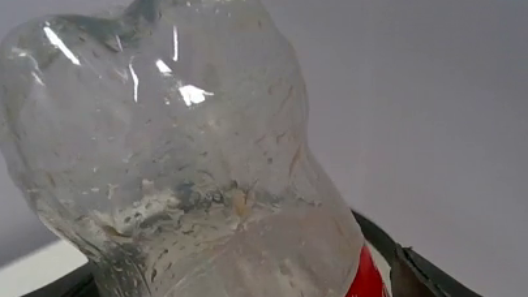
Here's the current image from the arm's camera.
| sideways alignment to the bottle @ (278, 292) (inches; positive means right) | +0.2 |
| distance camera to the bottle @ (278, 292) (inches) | 3.8 |
